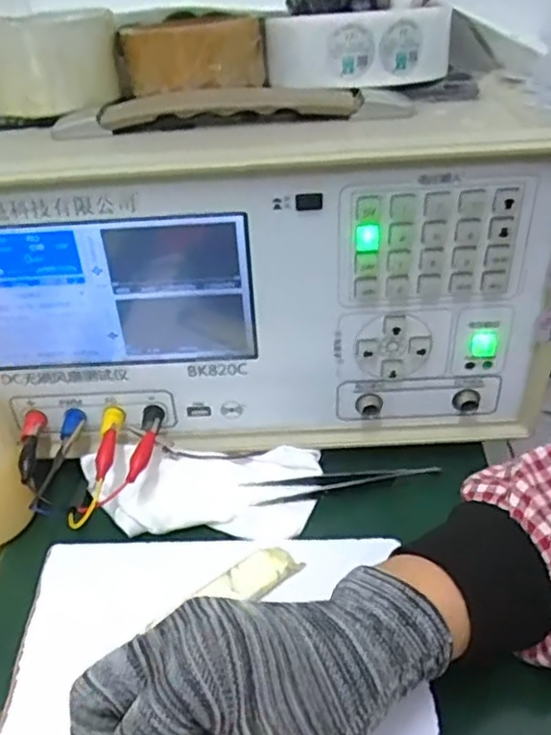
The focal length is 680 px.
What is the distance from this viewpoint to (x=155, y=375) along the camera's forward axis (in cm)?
40.5

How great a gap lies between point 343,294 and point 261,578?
15.8cm

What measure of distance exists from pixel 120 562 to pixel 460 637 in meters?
0.18

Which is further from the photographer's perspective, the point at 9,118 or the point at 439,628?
the point at 9,118

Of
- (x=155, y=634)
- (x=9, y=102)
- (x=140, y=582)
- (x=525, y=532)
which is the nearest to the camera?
(x=155, y=634)

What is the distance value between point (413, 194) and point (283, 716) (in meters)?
0.24

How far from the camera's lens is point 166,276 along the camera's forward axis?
37.0 cm

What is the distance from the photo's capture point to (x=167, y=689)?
0.23 metres

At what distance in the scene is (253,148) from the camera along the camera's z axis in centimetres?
34.0

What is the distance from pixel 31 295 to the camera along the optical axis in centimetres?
37.5

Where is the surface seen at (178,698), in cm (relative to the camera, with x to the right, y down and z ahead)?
(-3.4, 11.5, 22.9)

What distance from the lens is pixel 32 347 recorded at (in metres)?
0.39

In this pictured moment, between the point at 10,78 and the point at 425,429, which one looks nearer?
the point at 10,78

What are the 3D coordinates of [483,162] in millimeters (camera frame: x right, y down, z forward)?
(98, -97, 329)

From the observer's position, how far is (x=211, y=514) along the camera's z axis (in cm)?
39.6

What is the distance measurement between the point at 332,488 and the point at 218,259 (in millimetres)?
152

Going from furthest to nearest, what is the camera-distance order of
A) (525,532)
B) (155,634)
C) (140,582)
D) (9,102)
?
(9,102), (140,582), (525,532), (155,634)

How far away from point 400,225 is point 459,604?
18.5cm

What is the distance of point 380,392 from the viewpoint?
41.4 cm

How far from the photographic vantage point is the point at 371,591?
0.931 ft

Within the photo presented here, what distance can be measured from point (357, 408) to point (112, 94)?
0.791 feet

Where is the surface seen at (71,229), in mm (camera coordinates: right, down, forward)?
(-106, -72, 352)
